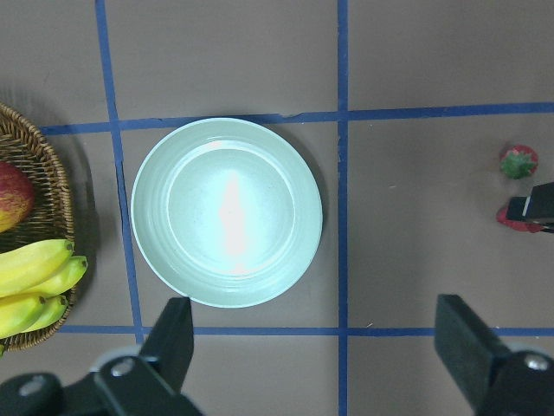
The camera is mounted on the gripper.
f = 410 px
1. Where does the basket seen at (26, 149) sit laterally compared with the fingertips?
11.6 in to the left
2. Where does the strawberry seen at (520, 159) sit laterally compared with the fingertips?
8.0 in to the right
3. Where does the plate seen at (226, 201) sit laterally compared with the fingertips?
3.1 in to the left
4. Seen from my wrist camera, is the basket seen at (26, 149) above or below my line, and how far?
1.7 in up
5. Is moving up or moving down in the wrist cam view what aims the gripper at the strawberry seen at (520, 159)?
Up
